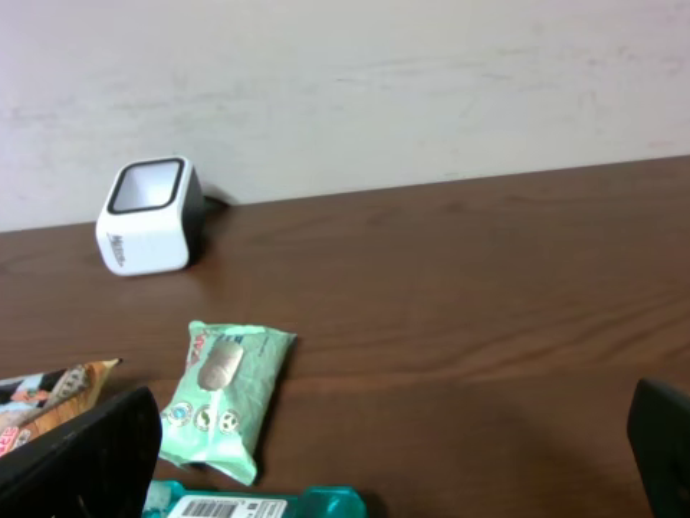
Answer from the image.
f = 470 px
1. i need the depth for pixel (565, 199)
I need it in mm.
515
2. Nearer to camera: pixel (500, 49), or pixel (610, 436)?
pixel (610, 436)
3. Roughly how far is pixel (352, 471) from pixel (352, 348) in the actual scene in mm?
103
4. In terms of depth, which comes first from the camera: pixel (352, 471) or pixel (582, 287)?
pixel (352, 471)
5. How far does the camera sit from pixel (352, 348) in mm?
358
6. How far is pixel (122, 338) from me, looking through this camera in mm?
418
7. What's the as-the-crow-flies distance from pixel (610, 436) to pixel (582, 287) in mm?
151
